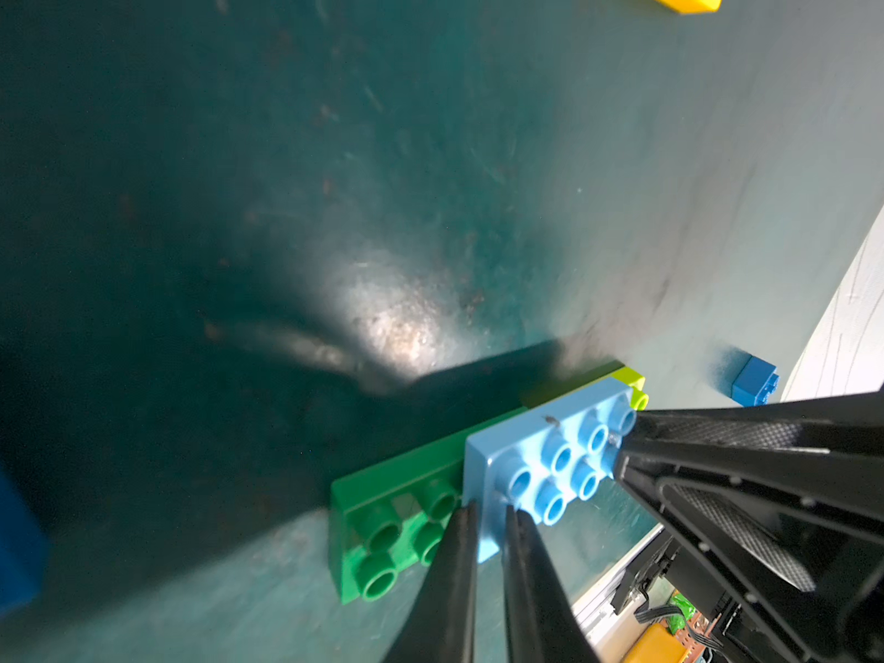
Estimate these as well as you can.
- jaw tip to the dark green brick at column 394, row 505 distance (cm): 2.8
